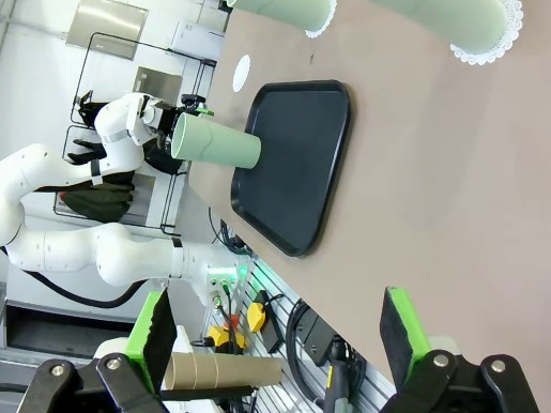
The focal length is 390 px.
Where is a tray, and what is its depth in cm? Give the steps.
Pixel: (300, 121)
Edge pixels: (269, 240), (308, 81)
Size in pixels = √((308 − 269)² + (240 − 81)²) = 164 px
Physical size ≈ 26.6 cm
Distance from the camera = focal length × physical size ÷ size in pixels = 390 × 26.6 ÷ 164 = 63.3 cm
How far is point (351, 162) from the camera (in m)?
0.496
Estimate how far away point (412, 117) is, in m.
0.411
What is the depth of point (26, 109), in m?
3.676
